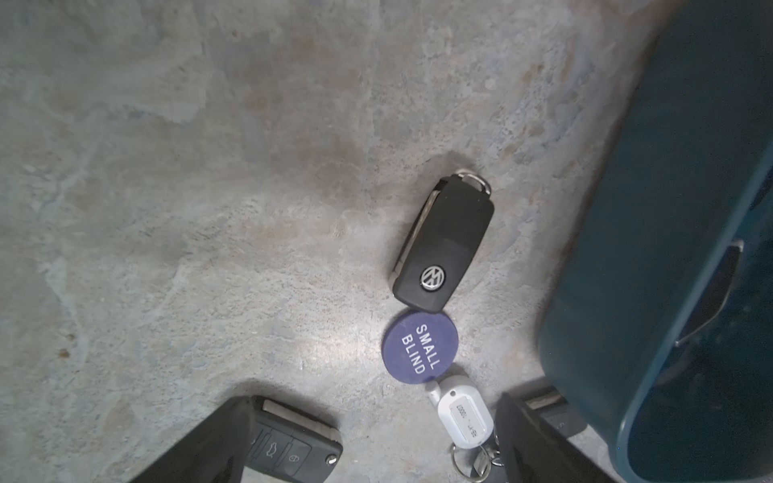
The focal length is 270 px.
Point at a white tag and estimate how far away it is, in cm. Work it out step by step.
Position in the image: (462, 419)
Edge pixels: (442, 422), (483, 401)
Apparent span = √((483 − 442)² + (422 − 401)²) = 46 px
Physical span ≈ 2.9 cm
Depth = focal length × physical span / apparent span = 270 × 2.9 / 46 = 17.0 cm
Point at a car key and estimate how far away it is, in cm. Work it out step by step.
Position in the image: (443, 242)
Edge pixels: (408, 306), (478, 175)
Apparent span = √((478 − 408)² + (306 − 175)²) = 149 px
Physical span ≈ 7.1 cm
Depth = focal length × physical span / apparent span = 270 × 7.1 / 149 = 12.9 cm
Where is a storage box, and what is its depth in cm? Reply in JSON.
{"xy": [668, 209], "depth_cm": 11.7}
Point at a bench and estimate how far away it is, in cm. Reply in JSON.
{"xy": [166, 167], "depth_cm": 11.1}
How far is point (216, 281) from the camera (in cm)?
12.9
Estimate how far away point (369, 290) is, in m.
0.15
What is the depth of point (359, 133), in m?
0.12
